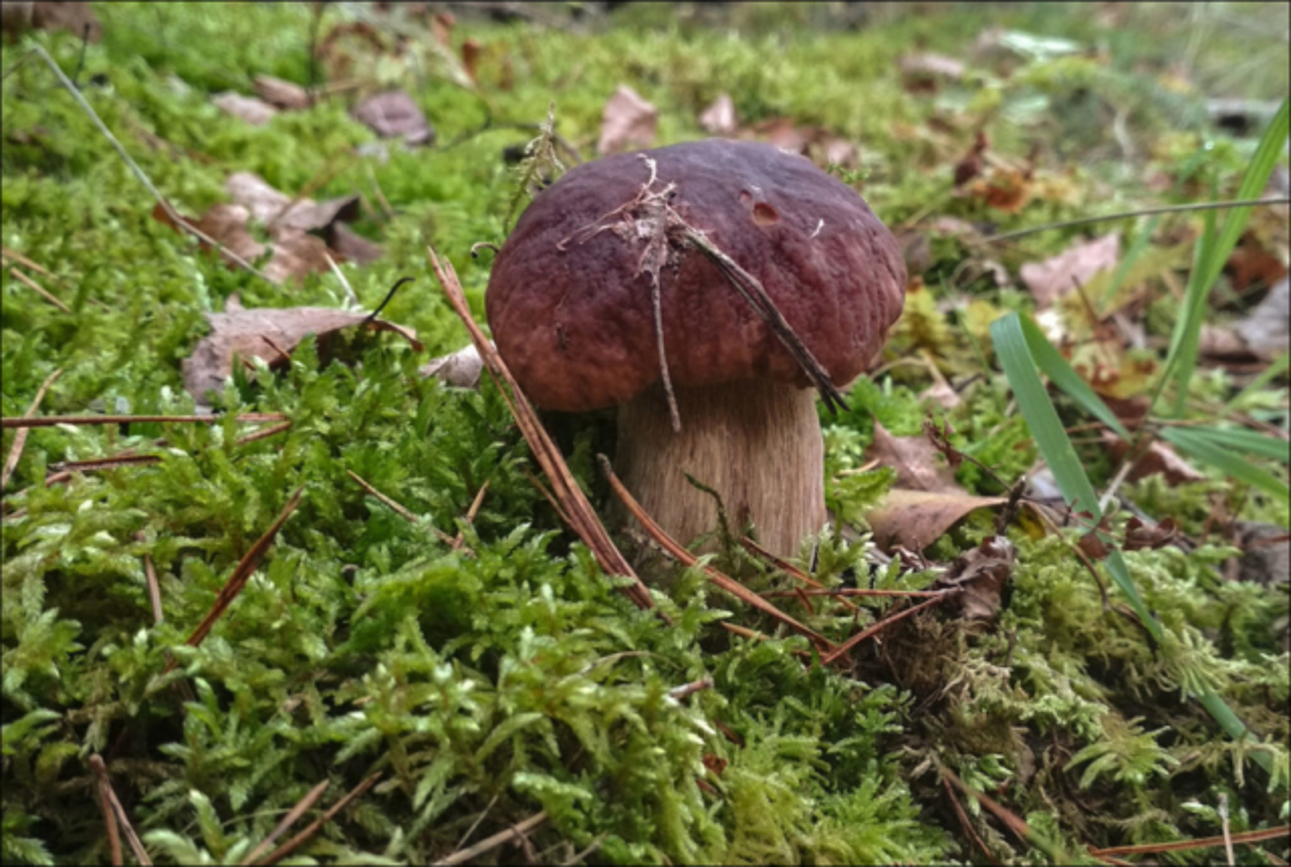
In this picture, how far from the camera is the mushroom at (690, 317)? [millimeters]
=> 190
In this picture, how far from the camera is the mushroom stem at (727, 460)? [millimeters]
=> 223
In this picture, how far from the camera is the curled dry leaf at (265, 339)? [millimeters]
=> 247
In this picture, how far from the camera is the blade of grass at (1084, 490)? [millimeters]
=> 239
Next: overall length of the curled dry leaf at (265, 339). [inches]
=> 2.2
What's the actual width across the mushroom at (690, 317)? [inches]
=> 3.1
